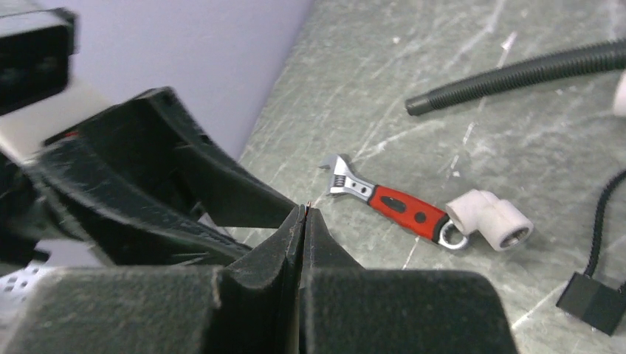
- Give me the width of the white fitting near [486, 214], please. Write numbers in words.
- Thirty-five millimetres
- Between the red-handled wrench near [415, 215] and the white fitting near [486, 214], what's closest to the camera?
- The white fitting
